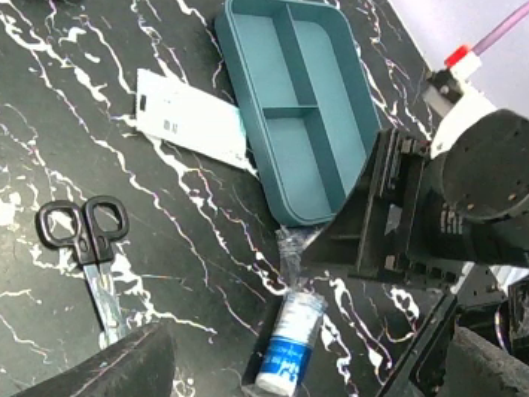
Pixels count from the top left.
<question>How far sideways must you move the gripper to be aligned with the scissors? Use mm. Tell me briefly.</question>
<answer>Around 153 mm left.</answer>
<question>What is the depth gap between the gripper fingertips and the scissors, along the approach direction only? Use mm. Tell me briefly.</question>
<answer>186 mm from the fingertips.</answer>
